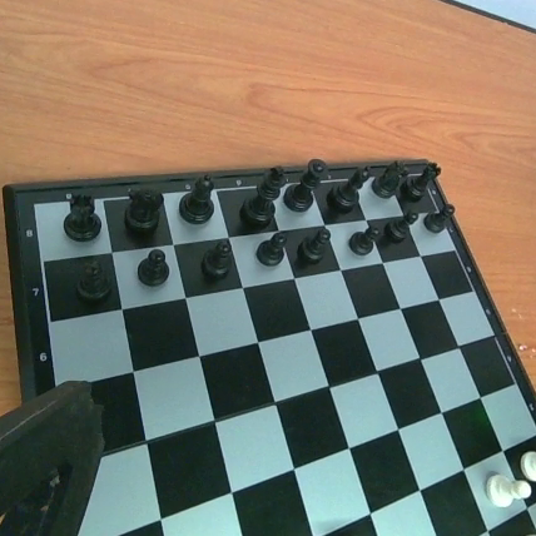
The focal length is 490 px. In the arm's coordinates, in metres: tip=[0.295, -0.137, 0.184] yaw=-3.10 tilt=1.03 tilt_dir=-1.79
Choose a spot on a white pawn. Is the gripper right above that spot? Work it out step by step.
White pawn: pixel (502, 489)
Going straight down, the gripper lands at: (192, 480)
Offset right in the picture: about 0.166 m
Offset up in the picture: about 0.001 m
Picture right, in the arm's axes = (cos(yaw), sin(yaw)) = (cos(-3.10), sin(-3.10)) = (-0.999, -0.042)
Picture up, in the arm's axes = (-sin(yaw), cos(yaw)) = (0.042, -0.999)
Move = offset right * picture right + offset up * picture up = 0.166 * (-0.999, -0.042) + 0.001 * (0.042, -0.999) = (-0.166, -0.008) m
Target = tip + move = (0.295, -0.137) + (-0.166, -0.008) = (0.129, -0.145) m
Length of the move = sqrt((-0.166)^2 + (-0.008)^2) = 0.166 m
Lined up (within 0.02 m)? 0.166 >= 0.02, so no
